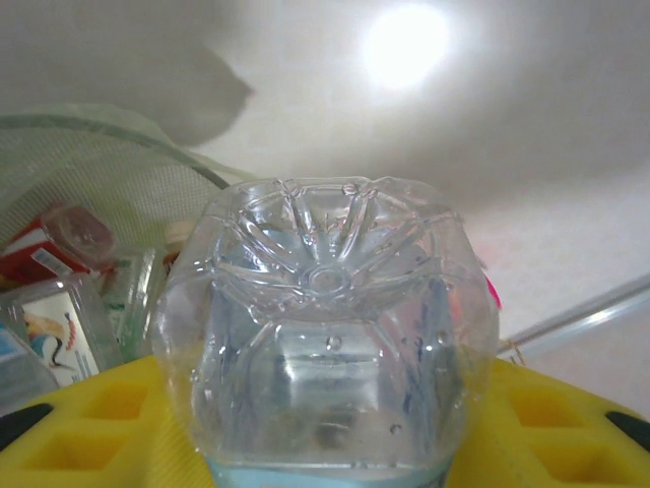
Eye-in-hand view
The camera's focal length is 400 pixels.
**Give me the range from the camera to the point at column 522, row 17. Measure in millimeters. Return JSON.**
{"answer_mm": 369}

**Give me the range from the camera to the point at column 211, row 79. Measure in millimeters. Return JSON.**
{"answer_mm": 401}

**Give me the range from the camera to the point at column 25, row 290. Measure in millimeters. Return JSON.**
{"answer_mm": 253}

